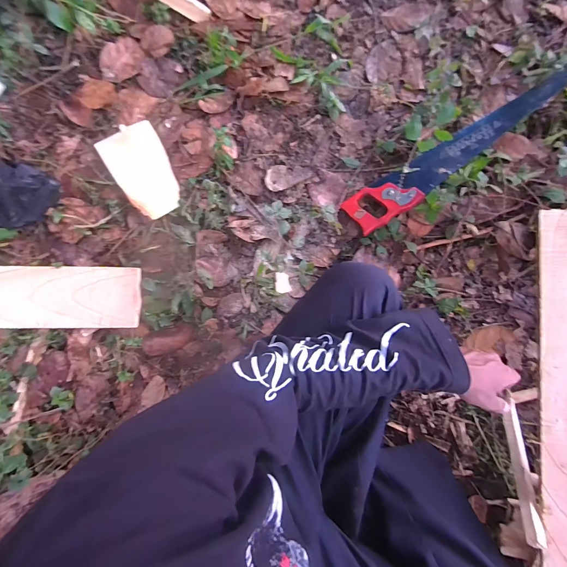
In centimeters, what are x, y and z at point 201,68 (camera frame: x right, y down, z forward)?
(-18.0, -47.2, 69.7)

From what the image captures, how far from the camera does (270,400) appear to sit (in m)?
0.31

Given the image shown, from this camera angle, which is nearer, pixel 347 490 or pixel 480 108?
pixel 347 490

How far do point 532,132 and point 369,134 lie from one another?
33.2 cm

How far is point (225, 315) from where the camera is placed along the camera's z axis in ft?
2.17

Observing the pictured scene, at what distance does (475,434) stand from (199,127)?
2.793ft

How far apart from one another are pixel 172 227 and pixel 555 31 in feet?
2.97

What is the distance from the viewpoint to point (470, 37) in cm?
68.6

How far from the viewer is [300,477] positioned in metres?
0.45

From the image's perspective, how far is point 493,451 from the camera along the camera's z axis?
591 millimetres

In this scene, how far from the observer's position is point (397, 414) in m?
0.63

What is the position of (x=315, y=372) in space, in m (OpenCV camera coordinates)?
(0.037, 0.102, 0.365)

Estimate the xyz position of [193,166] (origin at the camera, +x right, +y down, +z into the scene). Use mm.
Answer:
(-198, -258, 696)

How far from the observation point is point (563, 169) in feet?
1.65

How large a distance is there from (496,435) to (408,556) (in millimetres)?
275

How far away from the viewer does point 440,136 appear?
1.968ft

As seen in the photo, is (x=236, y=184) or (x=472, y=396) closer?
(x=472, y=396)

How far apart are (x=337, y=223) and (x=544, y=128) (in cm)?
46.4

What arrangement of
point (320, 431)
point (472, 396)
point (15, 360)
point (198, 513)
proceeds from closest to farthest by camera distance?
point (198, 513), point (472, 396), point (320, 431), point (15, 360)

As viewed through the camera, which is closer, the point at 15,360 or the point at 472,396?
the point at 472,396

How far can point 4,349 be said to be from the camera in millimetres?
633

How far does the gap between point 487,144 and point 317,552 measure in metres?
0.73

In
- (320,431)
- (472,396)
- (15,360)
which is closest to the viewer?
(472,396)
